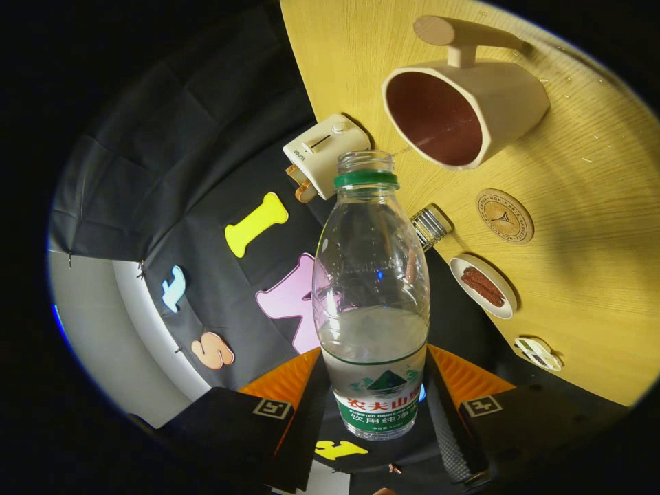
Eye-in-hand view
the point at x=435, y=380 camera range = 84 mm
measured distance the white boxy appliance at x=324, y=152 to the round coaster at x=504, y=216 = 357 mm
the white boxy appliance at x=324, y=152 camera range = 423 mm
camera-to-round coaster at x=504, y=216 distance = 244 mm
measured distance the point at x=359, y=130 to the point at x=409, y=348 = 473 mm
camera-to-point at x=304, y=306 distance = 742 mm
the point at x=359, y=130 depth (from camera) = 420 mm
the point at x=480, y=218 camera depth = 308 mm
